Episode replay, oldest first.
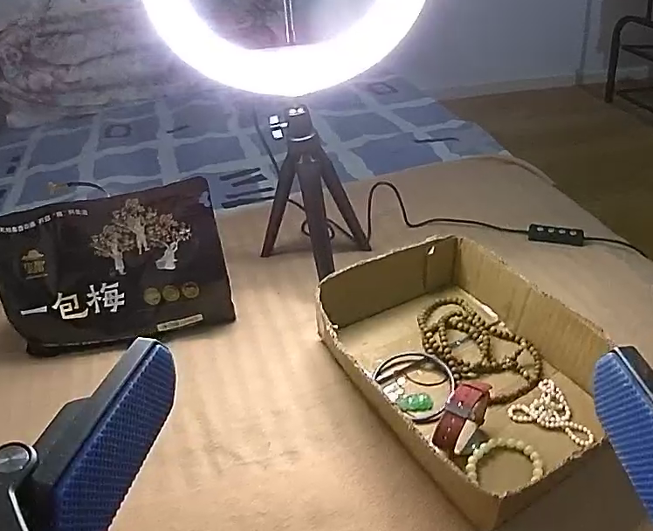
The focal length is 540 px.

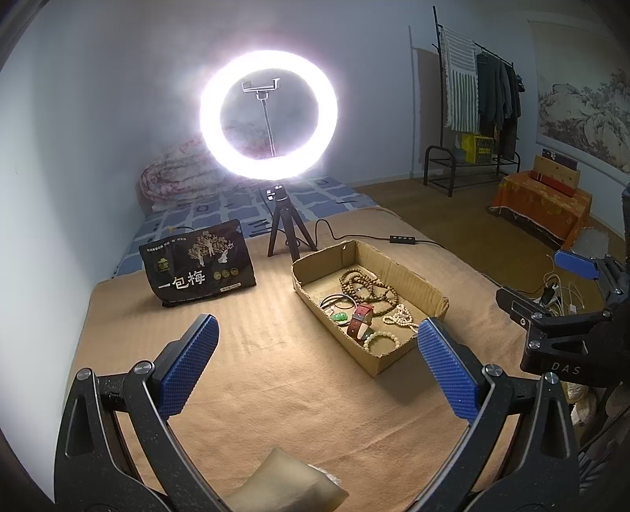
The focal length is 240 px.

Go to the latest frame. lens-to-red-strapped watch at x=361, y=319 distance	342 mm
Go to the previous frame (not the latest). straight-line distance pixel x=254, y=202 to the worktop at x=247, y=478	456 mm
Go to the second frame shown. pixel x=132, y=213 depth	894 mm
